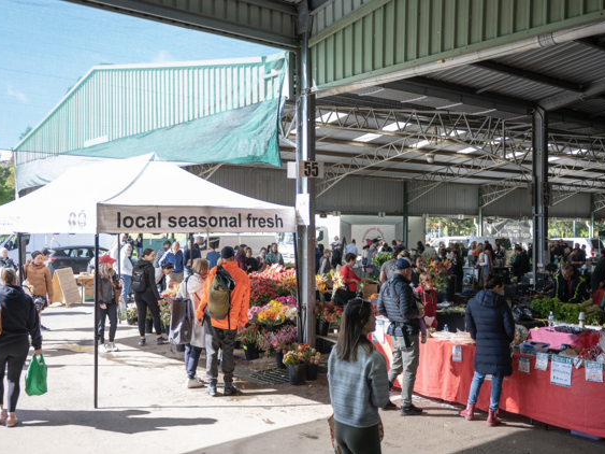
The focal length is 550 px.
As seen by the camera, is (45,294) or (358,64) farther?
(45,294)

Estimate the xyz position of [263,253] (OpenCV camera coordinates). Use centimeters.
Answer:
(-140, 95, 1998)

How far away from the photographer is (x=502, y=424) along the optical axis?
18.9 ft

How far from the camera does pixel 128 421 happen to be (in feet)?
19.0

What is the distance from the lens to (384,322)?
7245 millimetres

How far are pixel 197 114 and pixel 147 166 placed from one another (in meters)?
1.44

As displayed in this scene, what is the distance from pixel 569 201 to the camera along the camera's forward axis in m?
41.9

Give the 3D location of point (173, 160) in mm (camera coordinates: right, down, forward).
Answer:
(-1990, -1020, 8557)

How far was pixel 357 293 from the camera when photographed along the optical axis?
12240mm

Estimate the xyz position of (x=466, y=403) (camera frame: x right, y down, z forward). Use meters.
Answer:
(1.84, 1.98, 6.18)

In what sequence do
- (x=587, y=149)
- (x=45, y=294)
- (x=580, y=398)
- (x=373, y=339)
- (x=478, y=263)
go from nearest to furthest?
(x=580, y=398) → (x=373, y=339) → (x=45, y=294) → (x=478, y=263) → (x=587, y=149)

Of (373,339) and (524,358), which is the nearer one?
(524,358)

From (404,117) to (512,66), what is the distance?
229 inches

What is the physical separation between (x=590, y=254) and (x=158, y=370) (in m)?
26.6

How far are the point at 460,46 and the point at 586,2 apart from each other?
4.75 ft

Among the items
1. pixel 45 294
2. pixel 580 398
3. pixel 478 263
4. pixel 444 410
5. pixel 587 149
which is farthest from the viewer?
pixel 587 149

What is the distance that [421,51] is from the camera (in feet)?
22.1

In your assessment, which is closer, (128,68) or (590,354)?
(590,354)

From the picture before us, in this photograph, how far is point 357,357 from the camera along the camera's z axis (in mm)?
3320

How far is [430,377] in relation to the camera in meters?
6.56

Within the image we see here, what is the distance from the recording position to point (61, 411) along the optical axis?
6082mm

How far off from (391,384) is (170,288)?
5.90 metres

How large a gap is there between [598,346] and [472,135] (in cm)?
1491
